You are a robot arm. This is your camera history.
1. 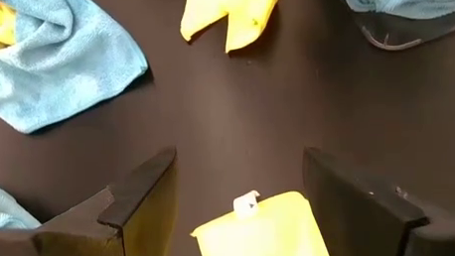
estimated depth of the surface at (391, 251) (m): 0.065
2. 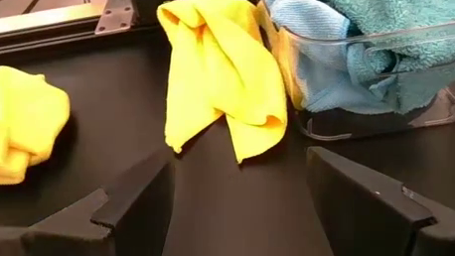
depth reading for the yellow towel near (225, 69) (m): 0.326
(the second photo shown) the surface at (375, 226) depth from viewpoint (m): 0.071
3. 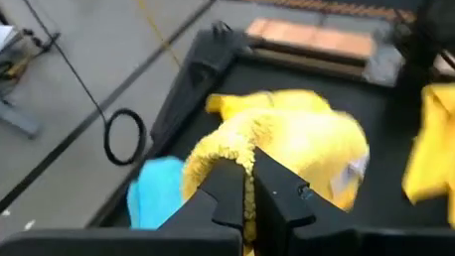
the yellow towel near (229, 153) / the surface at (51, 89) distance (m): 2.434
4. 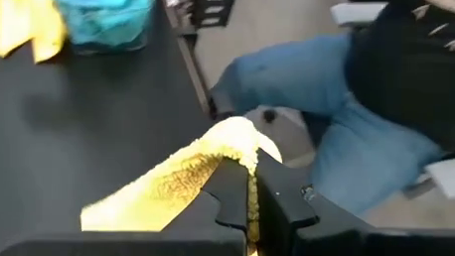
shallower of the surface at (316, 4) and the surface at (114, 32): surface at (114, 32)
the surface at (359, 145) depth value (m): 0.788
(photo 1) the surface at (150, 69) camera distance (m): 0.388
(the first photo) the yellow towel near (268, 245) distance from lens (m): 0.269
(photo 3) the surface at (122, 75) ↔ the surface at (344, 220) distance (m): 2.284
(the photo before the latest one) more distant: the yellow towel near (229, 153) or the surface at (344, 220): yellow towel near (229, 153)
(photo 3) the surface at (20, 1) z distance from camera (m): 3.240
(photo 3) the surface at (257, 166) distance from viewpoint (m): 0.089
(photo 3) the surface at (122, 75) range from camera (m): 2.184
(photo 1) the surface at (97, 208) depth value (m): 0.066
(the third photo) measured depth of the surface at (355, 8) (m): 2.394
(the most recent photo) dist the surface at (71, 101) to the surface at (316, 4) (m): 2.049
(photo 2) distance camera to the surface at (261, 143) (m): 0.277
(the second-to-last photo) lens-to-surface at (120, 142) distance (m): 1.739
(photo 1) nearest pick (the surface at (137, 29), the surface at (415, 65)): surface at (415, 65)
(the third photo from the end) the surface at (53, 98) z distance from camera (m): 0.318
